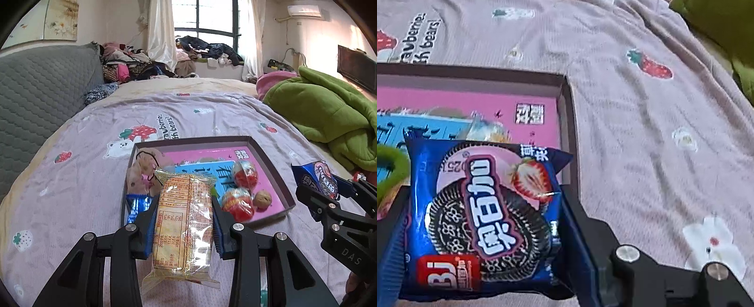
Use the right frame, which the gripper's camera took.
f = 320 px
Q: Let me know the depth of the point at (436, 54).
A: Looks like 41.0 cm.
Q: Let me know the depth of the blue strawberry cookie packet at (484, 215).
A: Looks like 9.8 cm.
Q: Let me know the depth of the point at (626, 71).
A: Looks like 43.1 cm.
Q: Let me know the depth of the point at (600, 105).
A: Looks like 38.0 cm.
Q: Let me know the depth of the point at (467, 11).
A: Looks like 50.9 cm.
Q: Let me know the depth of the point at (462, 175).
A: Looks like 10.3 cm.
